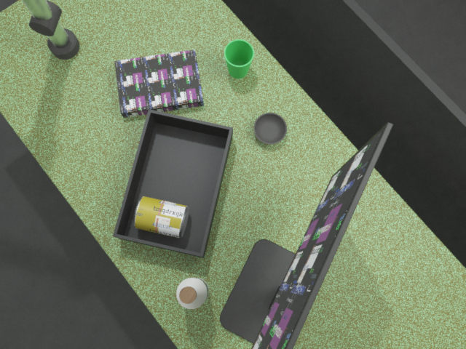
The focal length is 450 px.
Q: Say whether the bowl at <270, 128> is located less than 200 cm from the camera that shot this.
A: yes
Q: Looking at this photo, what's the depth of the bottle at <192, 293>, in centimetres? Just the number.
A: 80.8
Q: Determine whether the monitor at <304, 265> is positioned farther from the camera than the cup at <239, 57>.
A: no
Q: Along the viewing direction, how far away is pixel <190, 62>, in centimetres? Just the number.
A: 112.0
